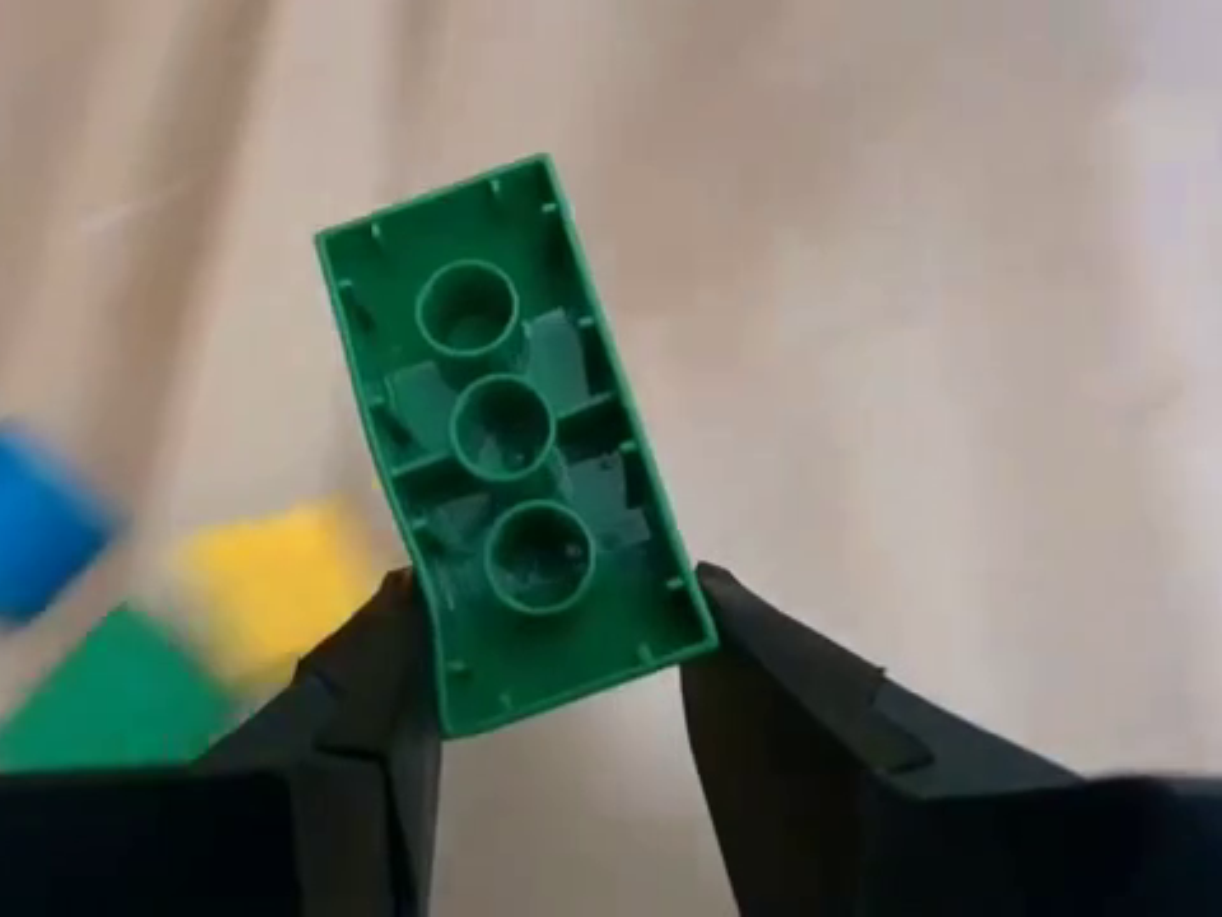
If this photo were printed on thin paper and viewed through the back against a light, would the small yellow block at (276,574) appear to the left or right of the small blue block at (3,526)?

Left

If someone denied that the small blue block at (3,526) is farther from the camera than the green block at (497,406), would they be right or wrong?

Wrong

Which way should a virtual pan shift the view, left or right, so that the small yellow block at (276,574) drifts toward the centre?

Left

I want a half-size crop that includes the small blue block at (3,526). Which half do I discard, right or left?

Right

